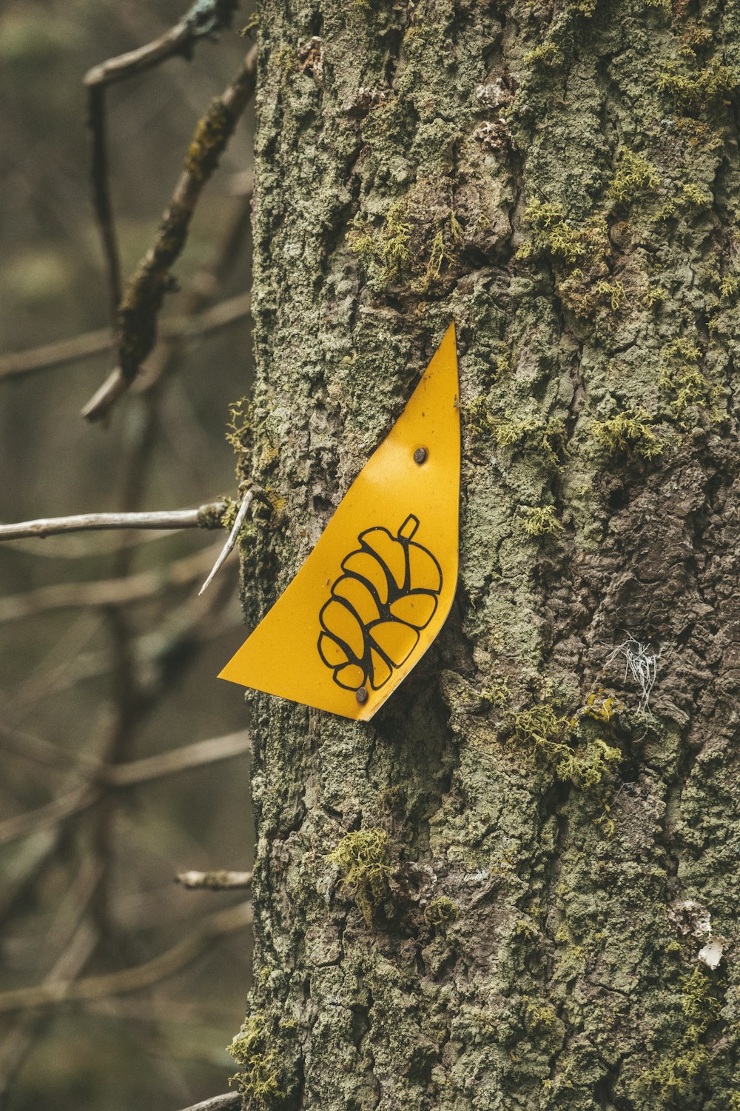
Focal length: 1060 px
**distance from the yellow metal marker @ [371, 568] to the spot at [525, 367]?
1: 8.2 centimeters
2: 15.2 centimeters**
1

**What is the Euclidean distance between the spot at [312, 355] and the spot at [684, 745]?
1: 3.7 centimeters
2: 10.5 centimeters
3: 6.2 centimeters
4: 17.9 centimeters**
4

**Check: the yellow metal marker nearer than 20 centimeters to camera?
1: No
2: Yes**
1

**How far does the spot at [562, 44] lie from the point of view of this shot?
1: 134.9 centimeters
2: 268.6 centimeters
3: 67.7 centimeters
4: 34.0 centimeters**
4

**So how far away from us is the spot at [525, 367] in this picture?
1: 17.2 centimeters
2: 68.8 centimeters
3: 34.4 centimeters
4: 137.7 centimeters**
3

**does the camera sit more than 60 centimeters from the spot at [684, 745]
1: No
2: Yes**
1

